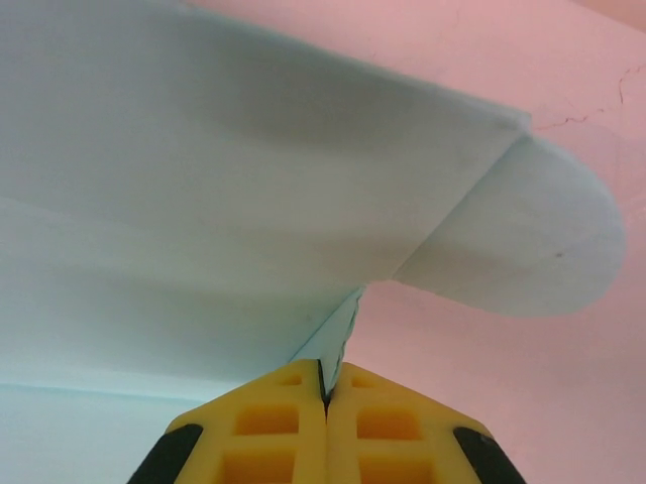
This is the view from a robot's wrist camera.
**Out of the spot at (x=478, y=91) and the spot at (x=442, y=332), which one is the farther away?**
The spot at (x=478, y=91).

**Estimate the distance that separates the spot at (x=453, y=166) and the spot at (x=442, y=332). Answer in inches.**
4 inches.

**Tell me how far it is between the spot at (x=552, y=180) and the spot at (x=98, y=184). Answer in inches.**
11 inches.

